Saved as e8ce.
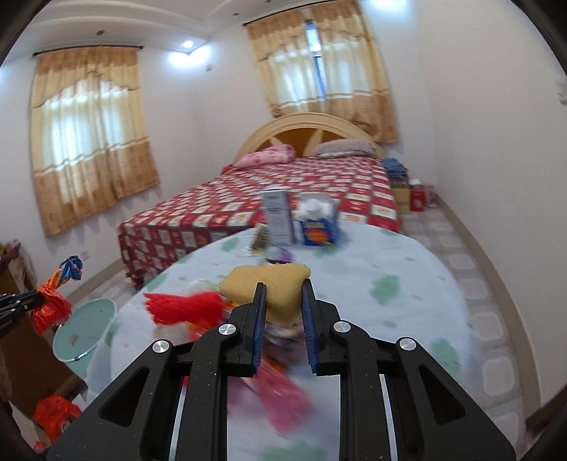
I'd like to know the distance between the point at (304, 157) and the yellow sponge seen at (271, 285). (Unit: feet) A string stretched from the point at (304, 157) to the yellow sponge seen at (271, 285) would measure 8.5 ft.
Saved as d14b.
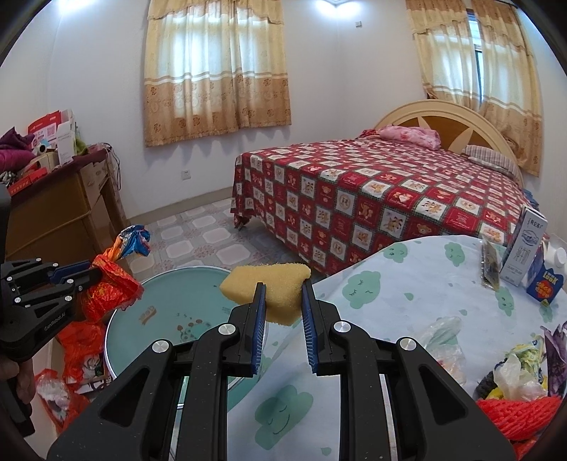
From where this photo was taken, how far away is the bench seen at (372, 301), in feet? From the lens, the bench seen at (372, 301) is about 0.7 ft away.
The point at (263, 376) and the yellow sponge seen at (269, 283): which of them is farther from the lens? Of the pair the point at (263, 376) and the yellow sponge seen at (269, 283), the one farther out is the point at (263, 376).
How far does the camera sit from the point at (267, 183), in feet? The point at (267, 183) appears at a camera distance of 3.7 ft.
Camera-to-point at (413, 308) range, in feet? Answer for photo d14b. The depth of the point at (413, 308) is 0.7 ft.
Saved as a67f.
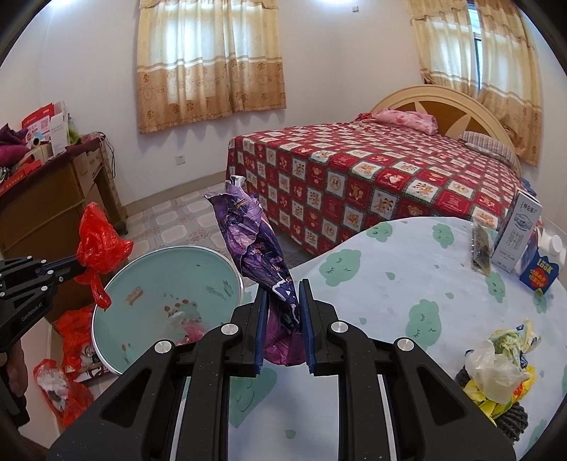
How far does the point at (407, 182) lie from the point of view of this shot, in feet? The point at (407, 182) appears at a camera distance of 1.7 ft.
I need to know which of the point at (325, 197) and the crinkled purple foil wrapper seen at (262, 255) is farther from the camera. Ranking the point at (325, 197) and the crinkled purple foil wrapper seen at (262, 255) by depth, the farther comes out as the point at (325, 197).
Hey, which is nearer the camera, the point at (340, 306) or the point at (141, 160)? The point at (340, 306) and the point at (141, 160) differ in depth, and the closer of them is the point at (340, 306).
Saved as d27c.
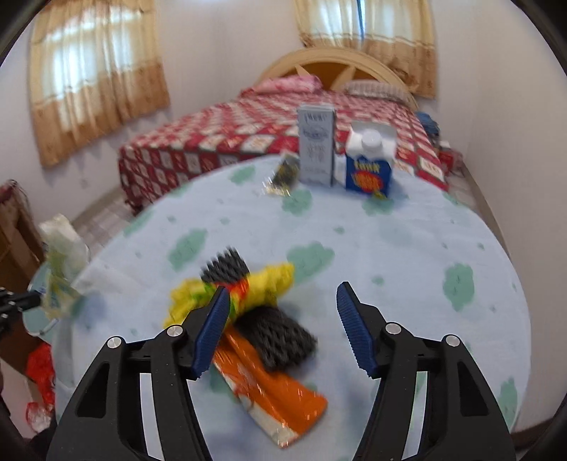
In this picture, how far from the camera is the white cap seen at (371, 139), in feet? The scene depth at the white cap seen at (371, 139) is 0.9 ft.
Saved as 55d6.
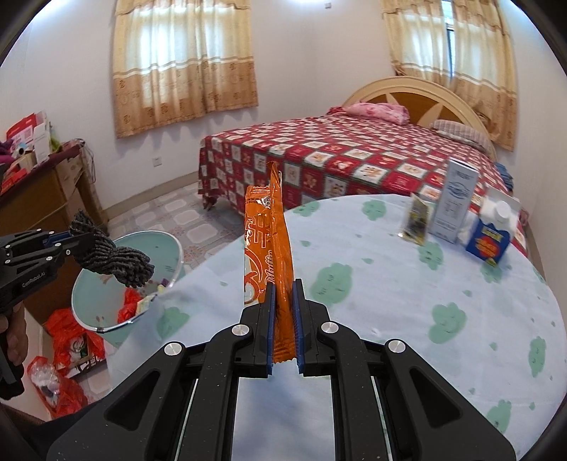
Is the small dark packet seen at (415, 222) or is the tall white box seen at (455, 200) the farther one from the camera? Between the tall white box seen at (455, 200) and the small dark packet seen at (415, 222), the one that lies farther from the camera is the small dark packet.
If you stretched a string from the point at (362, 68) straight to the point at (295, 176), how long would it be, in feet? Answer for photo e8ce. As the crow flies, the point at (362, 68) to the point at (295, 176) is 5.7 ft.
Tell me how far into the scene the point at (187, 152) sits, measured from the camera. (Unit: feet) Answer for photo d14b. The camera is separated from the point at (187, 152) by 5.9 ft.
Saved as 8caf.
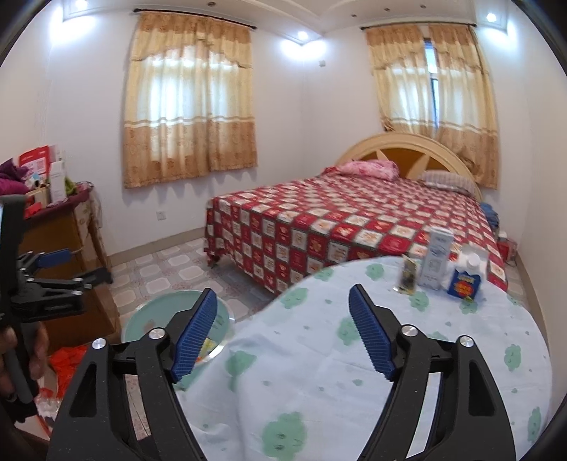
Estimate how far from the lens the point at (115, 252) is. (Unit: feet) The estimated depth of the point at (115, 252) from the camera is 5.5 ft.
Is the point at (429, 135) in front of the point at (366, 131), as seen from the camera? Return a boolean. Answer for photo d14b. true
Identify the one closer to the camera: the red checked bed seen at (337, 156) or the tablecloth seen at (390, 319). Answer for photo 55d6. Comparing the red checked bed seen at (337, 156) and the tablecloth seen at (390, 319), the smaller distance from the camera belongs to the tablecloth.
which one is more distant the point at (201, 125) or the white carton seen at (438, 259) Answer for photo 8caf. Comparing the white carton seen at (438, 259) and the point at (201, 125), the more distant object is the point at (201, 125).
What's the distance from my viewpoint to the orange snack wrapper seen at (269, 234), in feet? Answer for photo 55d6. Along the camera's viewing axis, the orange snack wrapper seen at (269, 234) is 0.5 ft out.
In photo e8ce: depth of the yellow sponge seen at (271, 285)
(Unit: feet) From where the picture was taken, the yellow sponge seen at (271, 285) is about 0.4 ft away.
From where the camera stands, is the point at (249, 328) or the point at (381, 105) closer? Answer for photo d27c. Of the point at (249, 328) and the point at (381, 105), the camera is closer to the point at (249, 328).
